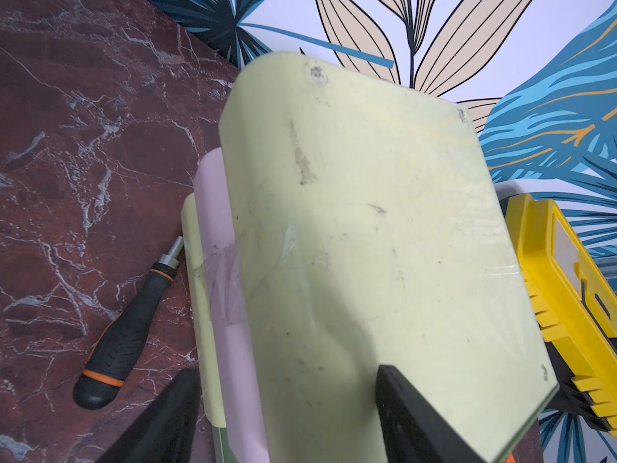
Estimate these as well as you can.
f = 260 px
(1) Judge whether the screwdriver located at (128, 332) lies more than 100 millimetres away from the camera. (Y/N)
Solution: Y
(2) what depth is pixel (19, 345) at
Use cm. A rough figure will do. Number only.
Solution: 19
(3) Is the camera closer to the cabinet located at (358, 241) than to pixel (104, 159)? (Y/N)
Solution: Y
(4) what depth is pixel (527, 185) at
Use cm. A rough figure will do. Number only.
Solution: 51
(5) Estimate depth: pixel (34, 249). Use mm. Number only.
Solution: 212
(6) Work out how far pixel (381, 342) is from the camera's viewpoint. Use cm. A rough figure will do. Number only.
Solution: 10
